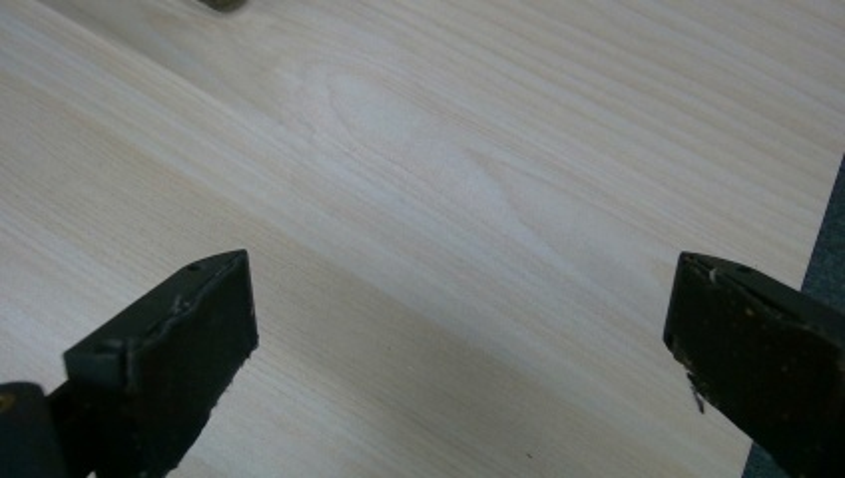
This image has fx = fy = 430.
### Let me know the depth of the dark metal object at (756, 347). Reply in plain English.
Approximately 82 mm.

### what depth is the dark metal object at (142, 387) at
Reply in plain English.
I'd estimate 72 mm.

